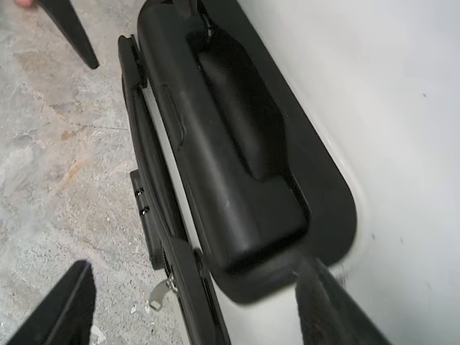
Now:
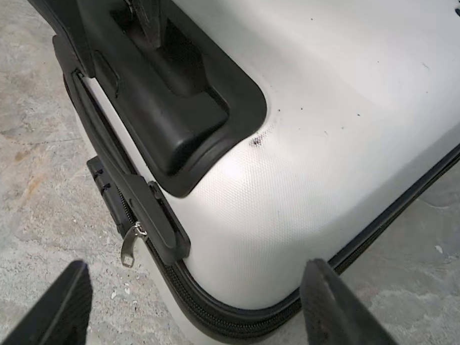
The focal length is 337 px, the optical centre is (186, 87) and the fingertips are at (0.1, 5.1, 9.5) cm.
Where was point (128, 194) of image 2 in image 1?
[170, 258]
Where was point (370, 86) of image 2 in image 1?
out of view
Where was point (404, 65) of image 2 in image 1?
out of view
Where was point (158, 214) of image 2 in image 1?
[199, 297]
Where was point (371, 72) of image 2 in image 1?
out of view
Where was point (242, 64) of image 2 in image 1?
[331, 149]
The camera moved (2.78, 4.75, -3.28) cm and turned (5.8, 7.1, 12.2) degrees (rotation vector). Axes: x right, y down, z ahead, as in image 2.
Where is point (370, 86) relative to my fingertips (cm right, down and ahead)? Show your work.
In image 1: out of view, so can't triangulate
Depth ≈ 22.0 cm
Right of the camera = (x − centre x) × depth / focal length = (370 − 186) × 22.0 / 337 = 12.0 cm
Down from the camera = (y − centre y) × depth / focal length = (86 − 87) × 22.0 / 337 = -0.1 cm
Offset = (right, down, depth) − fingertips = (12.0, -0.1, 22.0) − (0.1, 5.1, 9.5) = (11.9, -5.2, 12.5) cm
If I closed now, would that point be between the fingertips? no
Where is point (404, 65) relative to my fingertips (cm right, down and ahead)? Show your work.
In image 1: out of view, so can't triangulate
Depth ≈ 23.7 cm
Right of the camera ≈ 15.3 cm
Down from the camera ≈ -1.4 cm
Offset = (right, down, depth) − fingertips = (15.3, -1.4, 23.7) − (0.1, 5.1, 9.5) = (15.2, -6.5, 14.2) cm
If I closed now, would that point be between the fingertips? no
